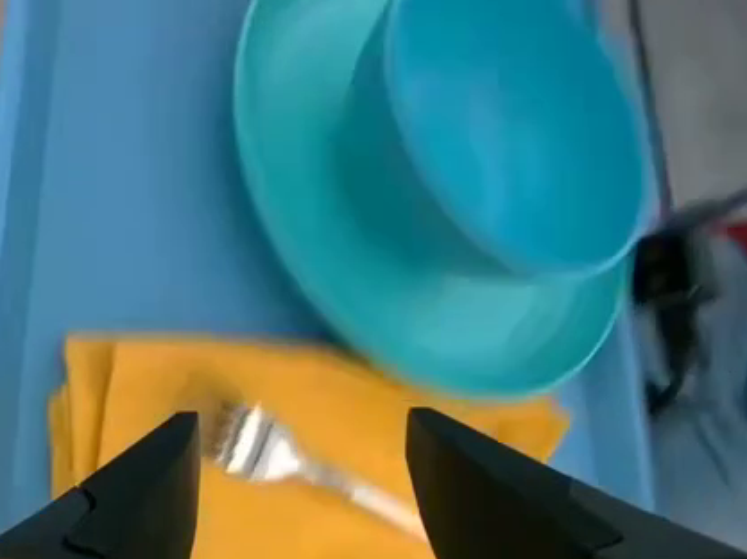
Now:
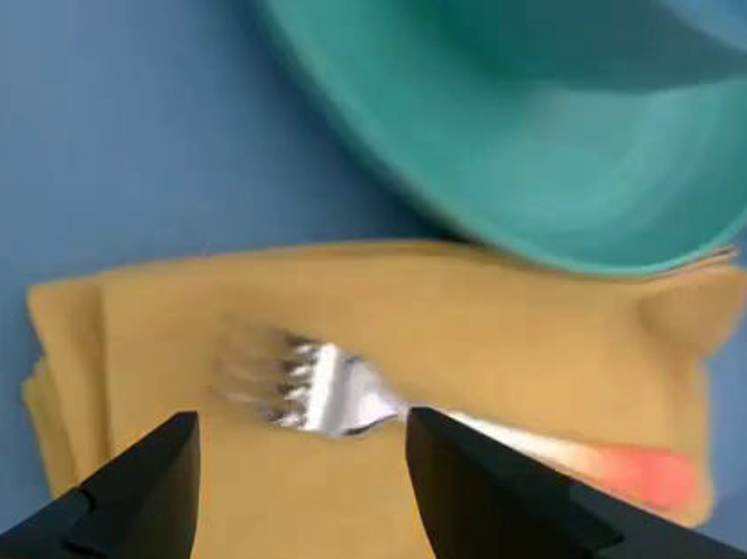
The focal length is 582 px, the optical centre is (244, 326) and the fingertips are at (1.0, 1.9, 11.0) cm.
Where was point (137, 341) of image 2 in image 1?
[130, 384]
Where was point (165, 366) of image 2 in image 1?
[145, 406]
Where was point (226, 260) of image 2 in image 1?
[197, 339]
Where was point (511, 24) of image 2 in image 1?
[402, 225]
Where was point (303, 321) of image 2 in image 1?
[242, 393]
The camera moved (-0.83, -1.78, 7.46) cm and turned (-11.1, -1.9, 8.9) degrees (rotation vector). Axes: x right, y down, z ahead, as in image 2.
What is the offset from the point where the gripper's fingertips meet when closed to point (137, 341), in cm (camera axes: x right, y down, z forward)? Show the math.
In image 1: (130, 384)
Lens distortion: small
With the camera's turn undone = (130, 384) rotated by (11.1, 1.9, -8.9) degrees = (152, 287)
Disparity in y = 287 - 341 = -54 px
Pixels from centre = 287 - 326 = -39 px
Depth = (focal length * move down - pixels from centre * move ahead) / disparity = (582 * (-1.78) - (-39) * 7.46) / (-54) = (-1035.96 - (-290.94)) / (-54) = -745.02 / (-54) = 13.8 cm
Right of the camera = (x - centre x) * depth / focal length = (137 - 244) * 13.8 / 582 = -2.5 cm
Down from the camera = (y - centre y) * depth / focal length = (341 - 326) * 13.8 / 582 = 0.4 cm
From the fingertips = (right, down, depth) - fingertips = (-2.5, 0.4, 13.8) - (1.0, 1.9, 11.0) = (-3.5, -1.5, 2.8) cm
Between the fingers? no
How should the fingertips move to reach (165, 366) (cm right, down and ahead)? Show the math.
In image 1: (145, 406)
Lens distortion: small
With the camera's turn undone = (145, 406) rotated by (11.1, 1.9, -8.9) degrees = (170, 306)
Disparity in y = 306 - 366 = -60 px
Pixels from centre = 306 - 326 = -20 px
Depth = (focal length * move down - pixels from centre * move ahead) / disparity = (582 * (-1.78) - (-20) * 7.46) / (-60) = (-1035.96 - (-149.2)) / (-60) = -886.76 / (-60) = 14.8 cm
Right of the camera = (x - centre x) * depth / focal length = (165 - 244) * 14.8 / 582 = -2.0 cm
Down from the camera = (y - centre y) * depth / focal length = (366 - 326) * 14.8 / 582 = 1.0 cm
From the fingertips = (right, down, depth) - fingertips = (-2.0, 1.0, 14.8) - (1.0, 1.9, 11.0) = (-3.0, -0.9, 3.8) cm
Between the fingers? no
